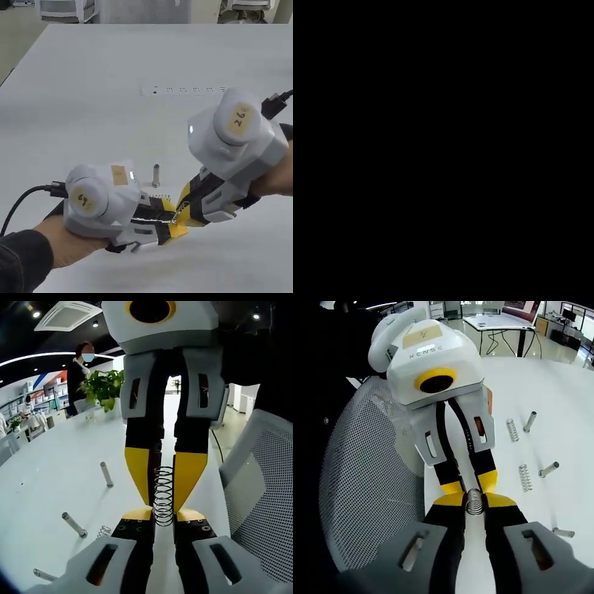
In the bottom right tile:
Could you estimate how much farther point (509, 351) is from the camera than the loose spring at (525, 476)?
A. 111.8 cm B. 54.9 cm
B.
How far is point (491, 387) from me, looking through this camera?
A. 12.7 cm B. 7.7 cm C. 34.7 cm D. 21.0 cm
C.
what is distance of point (504, 411) to the camera
A. 138.7 cm B. 29.2 cm C. 302.5 cm D. 63.6 cm
B.
How far off is the loose spring at (525, 476) from point (509, 351)?
A. 198.9 cm B. 106.6 cm C. 370.9 cm
B.
Checking: how far is point (392, 426) from my camera right now?
A. 54.1 cm B. 25.9 cm
B.
Along the viewing direction, how far away is point (411, 473)?
A. 27.1 cm B. 48.7 cm
A.
Range to point (414, 497)?
A. 37.7 cm B. 25.6 cm C. 55.3 cm
B.
Can you measure point (507, 452) to point (491, 387)?
A. 32.0 cm B. 22.6 cm C. 45.5 cm
B.
